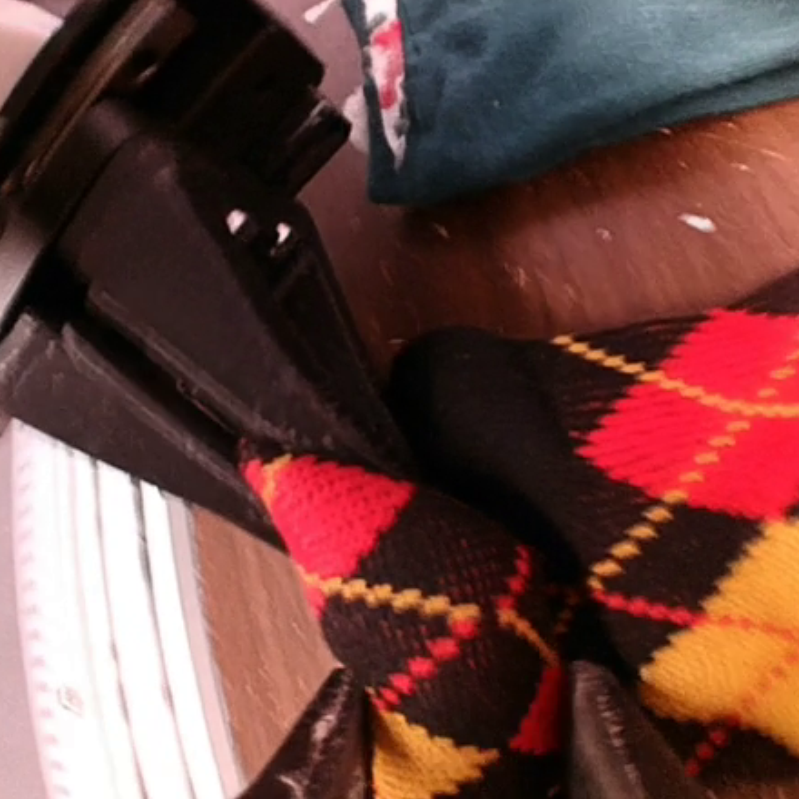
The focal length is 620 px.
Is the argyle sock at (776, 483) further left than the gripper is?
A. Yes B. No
B
